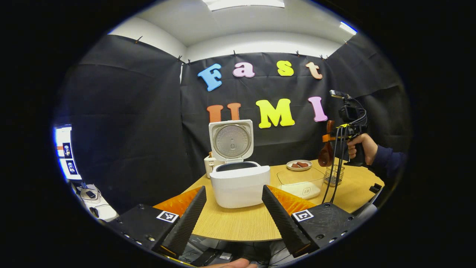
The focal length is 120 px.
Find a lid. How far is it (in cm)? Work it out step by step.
Pixel: (230, 132)
Edges: (210, 142), (253, 140)
Size in pixels = √((253 - 210)² + (142 - 140)²) = 43 px
Actual size ≈ 21.9 cm
Depth = focal length · actual size / size in pixels = 120 · 21.9 / 43 = 61.1 cm
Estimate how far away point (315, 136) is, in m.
0.959
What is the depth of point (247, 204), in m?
0.373
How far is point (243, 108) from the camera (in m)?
1.050
